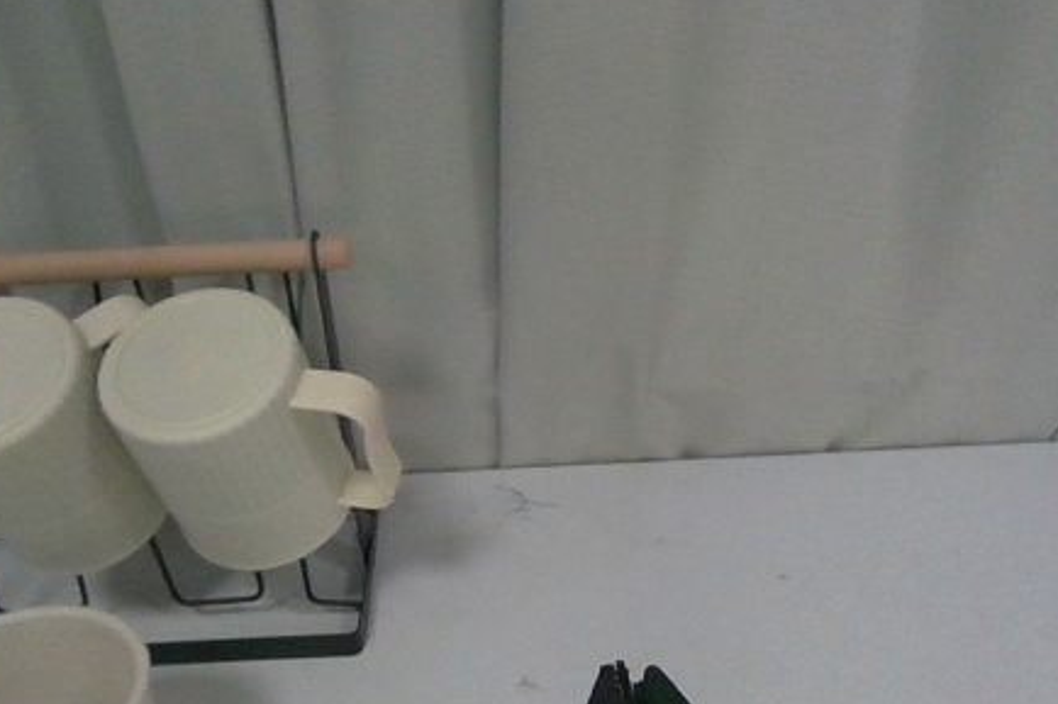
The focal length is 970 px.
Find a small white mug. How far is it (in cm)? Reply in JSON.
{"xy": [215, 405], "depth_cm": 35.0}
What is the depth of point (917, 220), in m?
0.486
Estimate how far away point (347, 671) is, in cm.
44.7
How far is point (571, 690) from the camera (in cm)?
43.3
